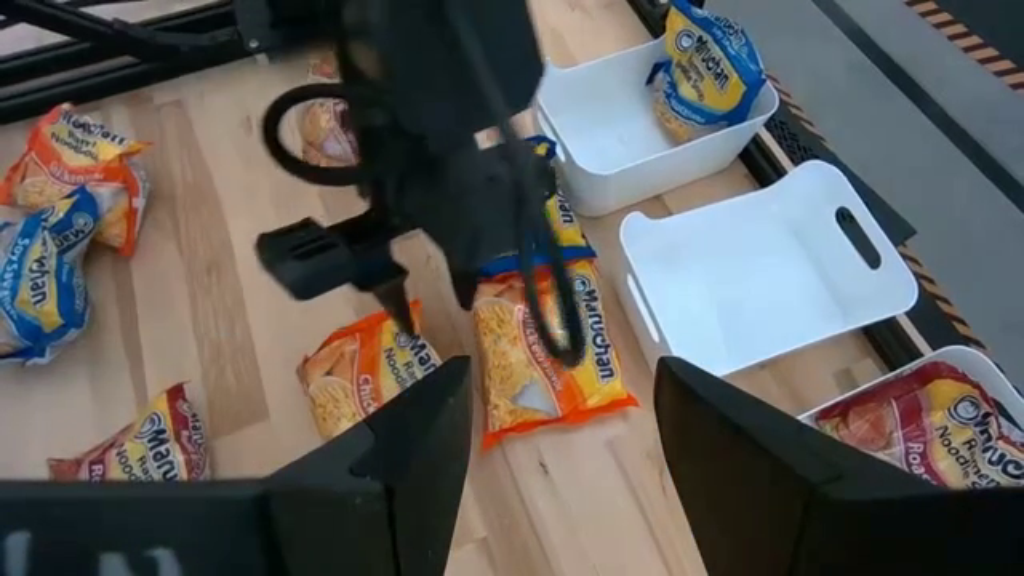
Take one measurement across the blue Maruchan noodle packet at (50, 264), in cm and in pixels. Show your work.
Physical size ≈ 12.5 cm
Edges: (50, 207), (50, 359)
Apparent size = 359 - 207 = 152 px
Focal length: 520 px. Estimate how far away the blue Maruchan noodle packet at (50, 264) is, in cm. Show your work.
Distance = focal length × physical size / apparent size = 520 × 12.5 / 152 = 42.8 cm
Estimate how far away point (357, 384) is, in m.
0.394
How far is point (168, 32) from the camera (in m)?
0.584
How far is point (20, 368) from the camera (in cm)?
42.8
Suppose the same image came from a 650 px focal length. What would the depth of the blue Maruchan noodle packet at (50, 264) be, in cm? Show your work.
Distance = focal length × physical size / apparent size = 650 × 12.5 / 152 = 53.5 cm
